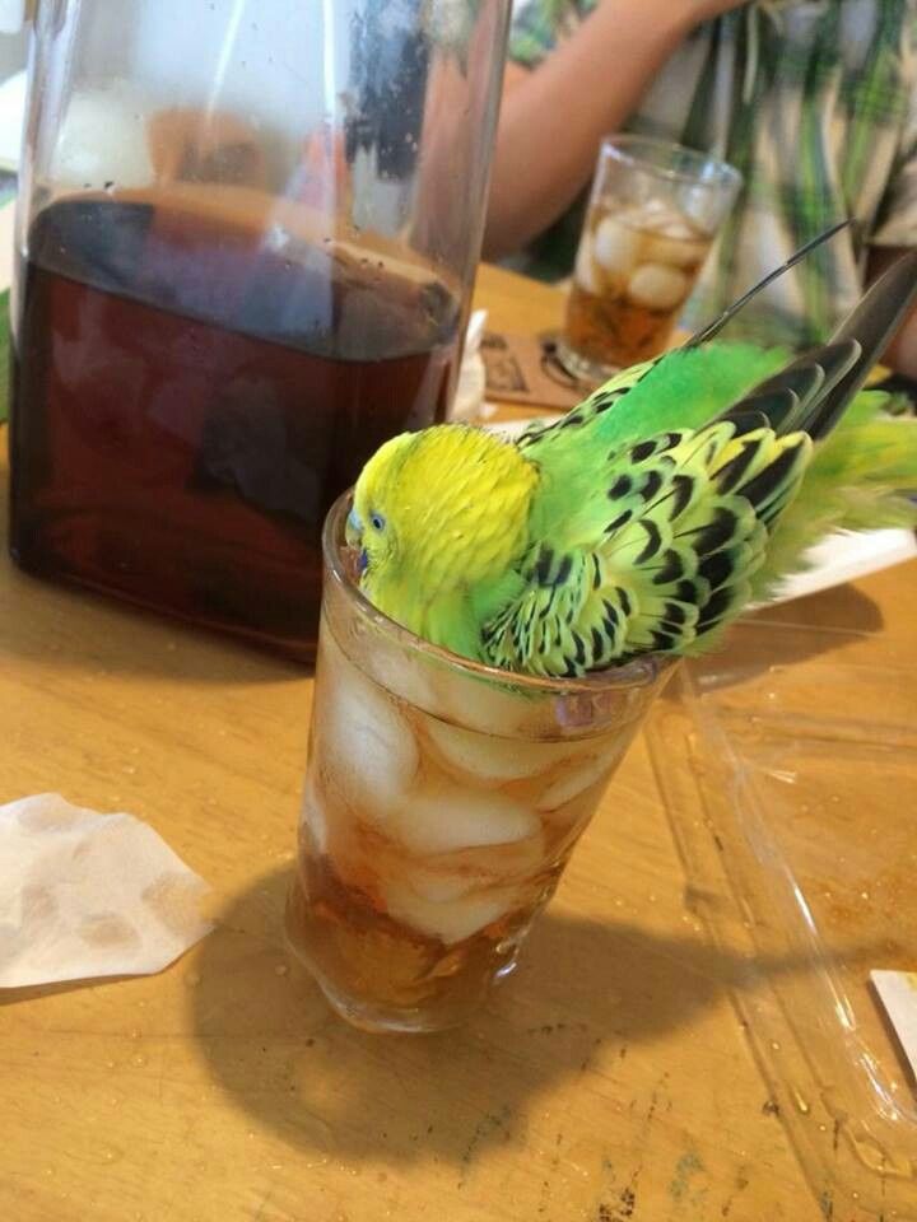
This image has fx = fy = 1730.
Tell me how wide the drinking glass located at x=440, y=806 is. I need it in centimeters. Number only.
6.8

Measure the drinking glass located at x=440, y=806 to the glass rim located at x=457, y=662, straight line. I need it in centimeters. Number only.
4.7

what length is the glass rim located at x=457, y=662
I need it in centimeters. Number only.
7.8

